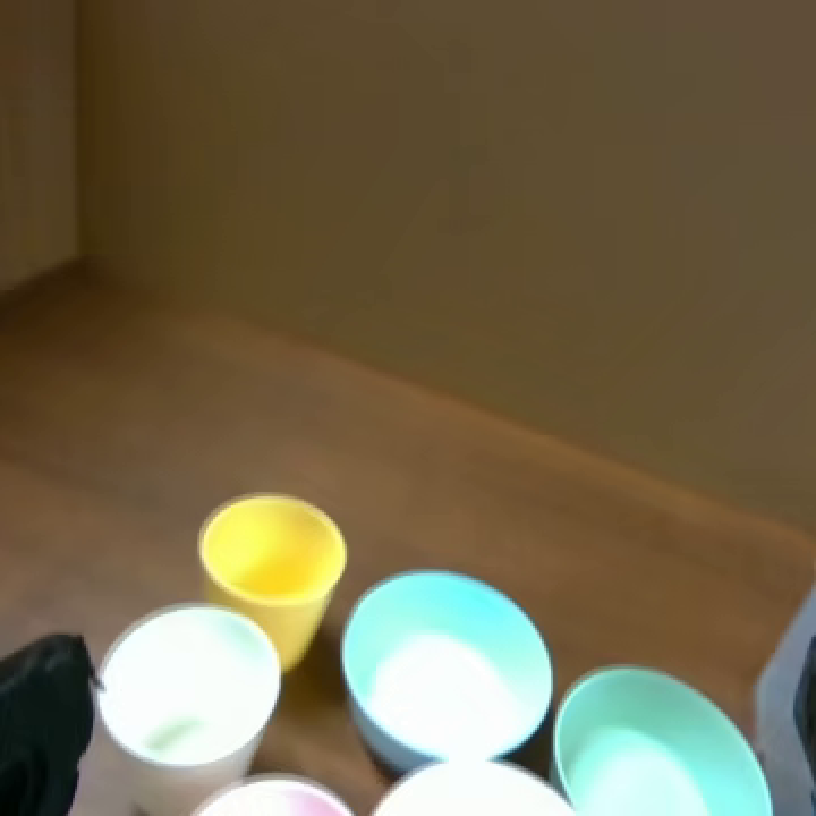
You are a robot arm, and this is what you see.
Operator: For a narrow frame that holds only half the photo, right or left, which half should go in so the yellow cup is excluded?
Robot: right
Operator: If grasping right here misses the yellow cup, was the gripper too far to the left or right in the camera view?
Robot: right
